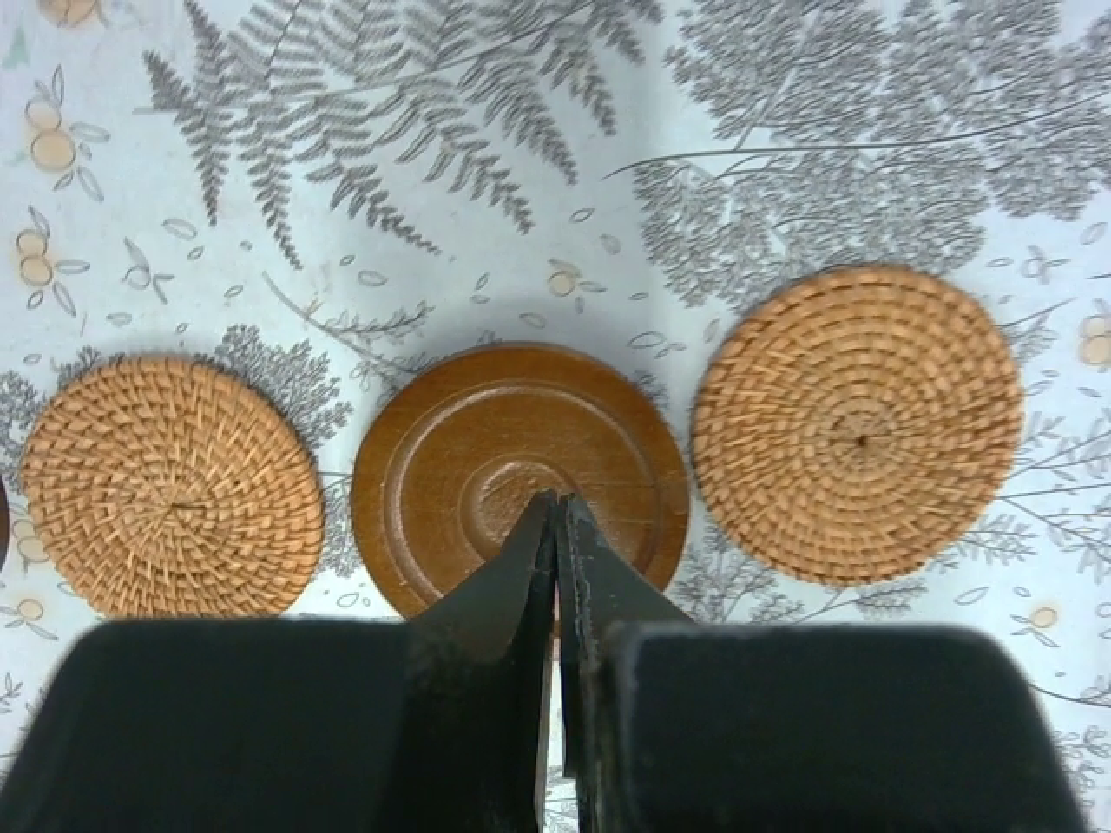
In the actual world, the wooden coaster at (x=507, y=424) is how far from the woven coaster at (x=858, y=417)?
11.2cm

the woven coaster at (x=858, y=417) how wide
10.6cm

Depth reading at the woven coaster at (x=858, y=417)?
21.7cm

